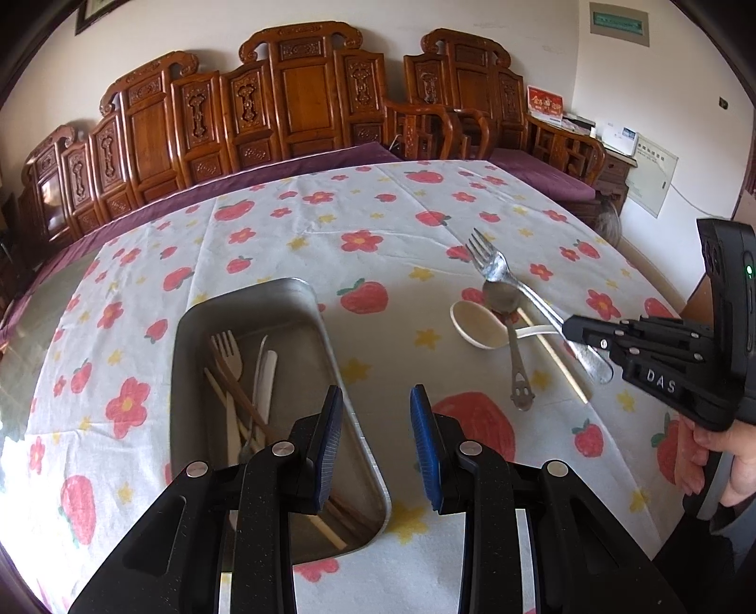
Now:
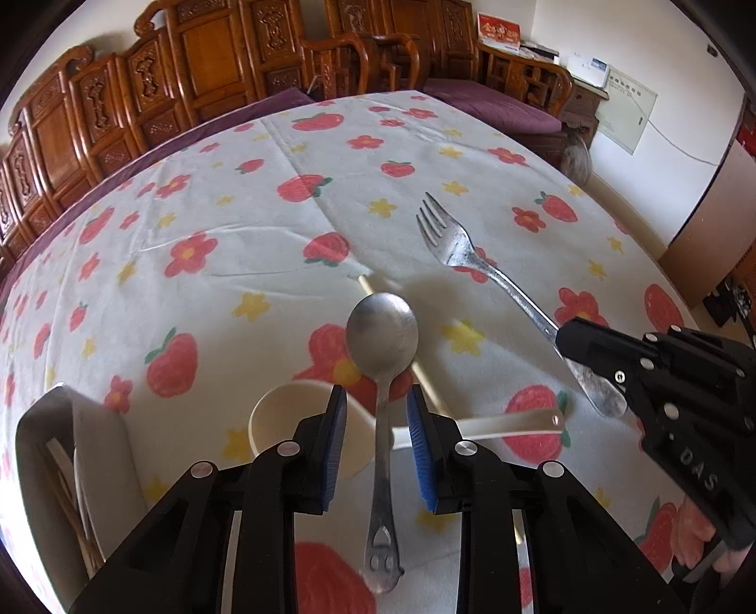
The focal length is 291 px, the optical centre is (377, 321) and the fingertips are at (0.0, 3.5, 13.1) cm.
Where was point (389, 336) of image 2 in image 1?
[506, 294]
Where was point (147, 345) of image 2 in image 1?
[337, 285]
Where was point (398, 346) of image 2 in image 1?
[510, 298]
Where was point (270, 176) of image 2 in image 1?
[407, 207]
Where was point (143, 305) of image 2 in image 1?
[327, 264]
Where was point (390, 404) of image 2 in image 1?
[511, 323]
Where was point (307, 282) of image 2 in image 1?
[455, 267]
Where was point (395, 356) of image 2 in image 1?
[510, 302]
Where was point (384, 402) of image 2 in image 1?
[509, 322]
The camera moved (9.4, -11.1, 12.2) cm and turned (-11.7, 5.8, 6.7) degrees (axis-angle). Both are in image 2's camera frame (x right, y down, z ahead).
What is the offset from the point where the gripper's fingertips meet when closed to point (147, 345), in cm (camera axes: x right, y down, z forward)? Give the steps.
In image 1: (337, 285)
Lens distortion: too large to triangulate
Depth by eye ~ 17.0 cm
Right of the camera ~ -17.5 cm
Down from the camera ~ 1.8 cm
Offset = (right, down, depth) - fingertips = (-17.5, 1.8, 17.0) - (0.0, 3.5, 13.1) = (-17.5, -1.7, 3.9) cm
Between the fingers? no
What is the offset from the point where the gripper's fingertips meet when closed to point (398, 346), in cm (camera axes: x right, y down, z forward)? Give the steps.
In image 1: (510, 298)
Lens distortion: small
With the camera's turn undone = (510, 298) rotated by (11.7, -5.8, -6.7) degrees = (474, 225)
Parallax in y = 225 - 346 = -121 px
Pixels from centre = 225 - 321 = -96 px
Depth = (focal length * move down - pixels from centre * move ahead) / parallax = (291 * (-11.1) - (-96) * 12.2) / (-121) = (-3230.1 - (-1171.2)) / (-121) = -2058.9 / (-121) = 17.0 cm
Right of the camera = (x - centre x) * depth / focal length = (398 - 377) * 17.0 / 291 = 1.2 cm
Down from the camera = (y - centre y) * depth / focal length = (346 - 321) * 17.0 / 291 = 1.5 cm
Offset = (right, down, depth) - fingertips = (1.2, 1.5, 17.0) - (0.0, 3.5, 13.1) = (1.2, -2.0, 3.9) cm
Between the fingers? no
